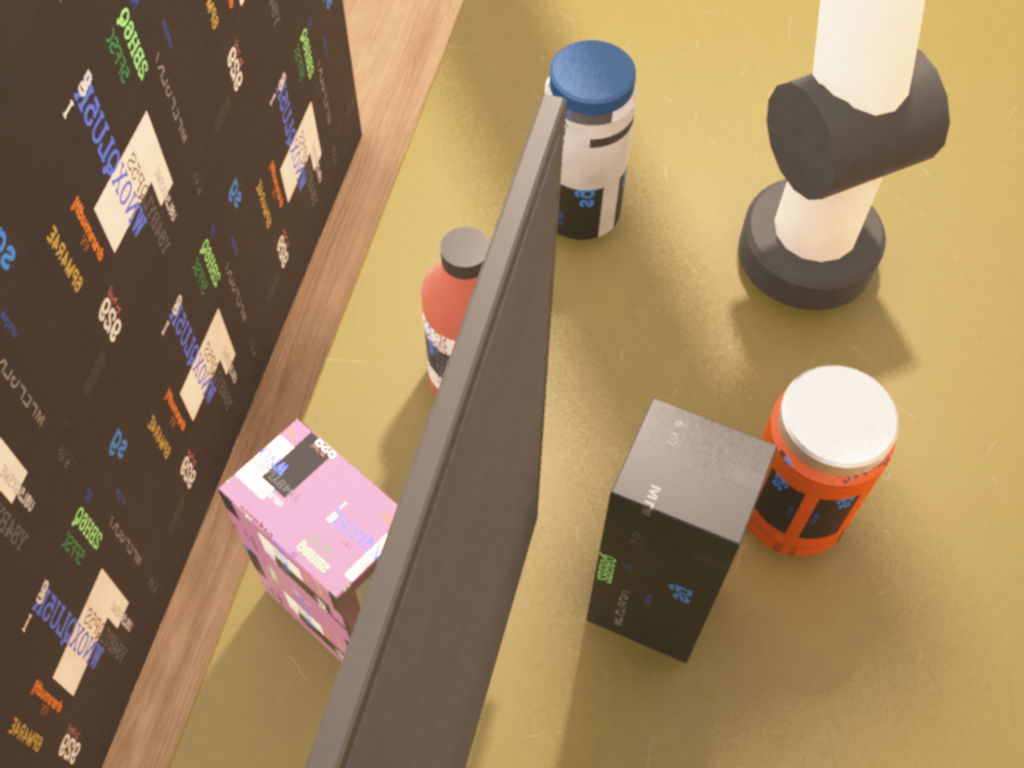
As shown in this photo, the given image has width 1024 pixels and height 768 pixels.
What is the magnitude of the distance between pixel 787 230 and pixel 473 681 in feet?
1.477

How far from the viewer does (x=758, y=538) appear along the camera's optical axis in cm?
79.2

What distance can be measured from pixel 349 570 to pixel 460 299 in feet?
0.644

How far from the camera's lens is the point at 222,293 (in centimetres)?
160.2

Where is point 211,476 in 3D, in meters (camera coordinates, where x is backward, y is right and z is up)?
(-1.716, -0.425, -0.131)

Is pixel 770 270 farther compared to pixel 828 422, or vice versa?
pixel 770 270

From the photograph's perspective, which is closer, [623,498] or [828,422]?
[623,498]

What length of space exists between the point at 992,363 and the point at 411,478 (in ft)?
2.161

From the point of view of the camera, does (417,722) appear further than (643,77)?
No

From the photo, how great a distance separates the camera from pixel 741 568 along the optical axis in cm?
78.9

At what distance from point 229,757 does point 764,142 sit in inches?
23.97

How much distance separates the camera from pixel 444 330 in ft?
2.493

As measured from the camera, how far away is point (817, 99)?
0.744 metres

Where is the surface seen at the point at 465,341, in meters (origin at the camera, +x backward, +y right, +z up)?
(-0.348, -0.013, 0.012)

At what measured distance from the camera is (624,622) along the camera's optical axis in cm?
74.3

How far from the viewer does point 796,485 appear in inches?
27.98

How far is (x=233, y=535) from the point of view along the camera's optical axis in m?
1.714
